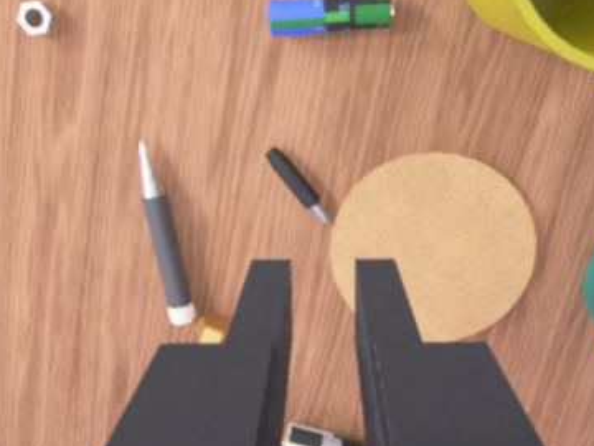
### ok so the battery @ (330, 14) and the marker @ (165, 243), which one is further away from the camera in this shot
the marker

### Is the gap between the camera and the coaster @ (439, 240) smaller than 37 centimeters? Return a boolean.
True

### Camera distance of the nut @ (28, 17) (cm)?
I'd say 23.3 centimeters.

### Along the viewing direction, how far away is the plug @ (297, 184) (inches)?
9.5 inches or so.

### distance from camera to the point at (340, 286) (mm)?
Roughly 262 millimeters.

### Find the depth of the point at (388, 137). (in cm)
Approximately 23.9 centimeters.

